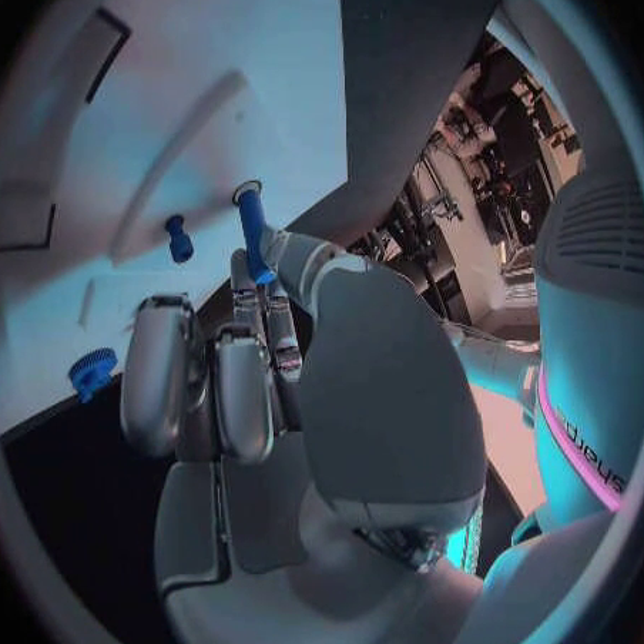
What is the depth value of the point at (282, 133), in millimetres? 92 mm
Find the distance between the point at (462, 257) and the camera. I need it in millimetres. 2201 mm
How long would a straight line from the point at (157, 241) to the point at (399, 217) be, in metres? 0.571 m
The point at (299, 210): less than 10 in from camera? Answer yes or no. Yes
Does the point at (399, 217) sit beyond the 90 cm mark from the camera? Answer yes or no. No
